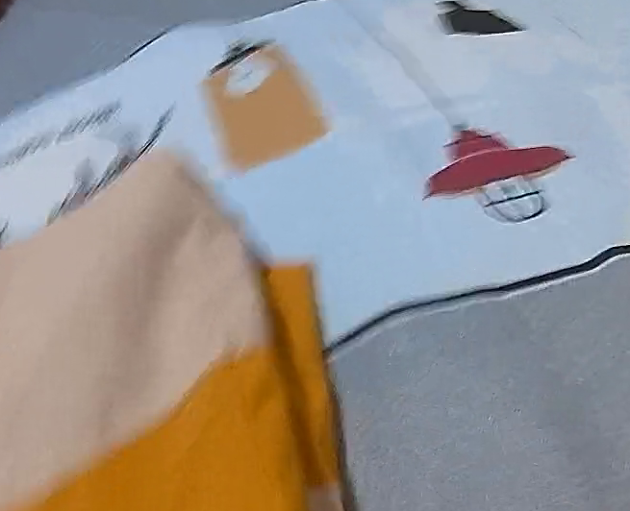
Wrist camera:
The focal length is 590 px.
How far from the spot at (33, 375) is the pale-blue printed sheet at pixel (564, 67)?
A. 20.5 centimetres
B. 33.3 centimetres
B

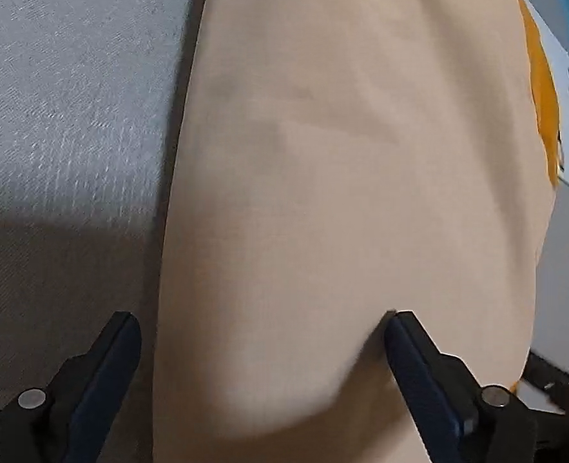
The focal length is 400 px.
How far from the spot at (8, 326) is the spot at (186, 182)?
A. 8.4 centimetres
B. 38.7 centimetres
C. 18.0 centimetres
D. 83.0 centimetres
A

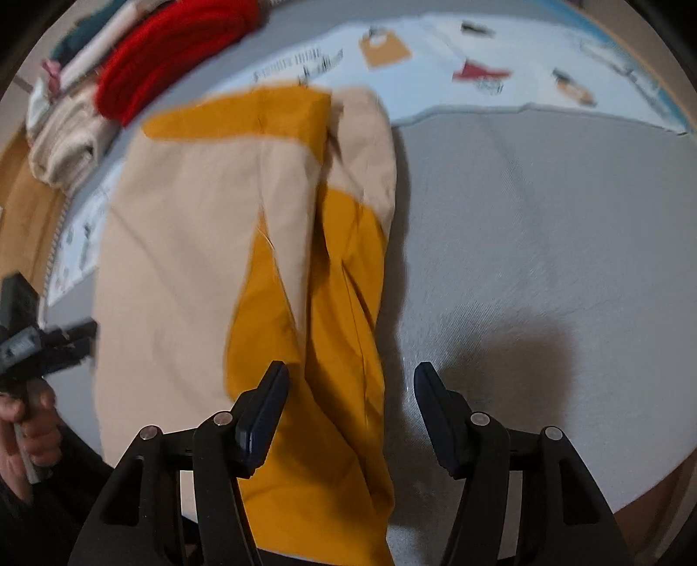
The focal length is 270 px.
How far from the garment at pixel (209, 244) is the spot at (138, 379)?
A. 11.8 centimetres
B. 8.0 centimetres
A

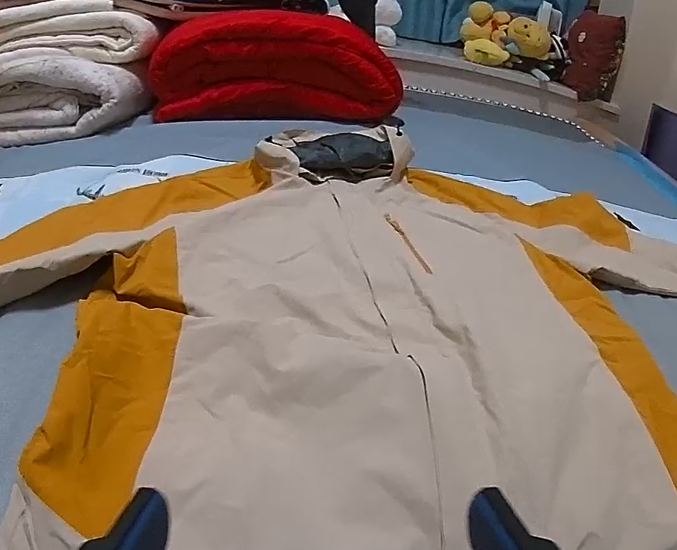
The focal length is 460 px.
How far from the spot at (329, 398) is the hood at pixel (343, 155)?
A. 44.4 centimetres
B. 84.9 centimetres
A

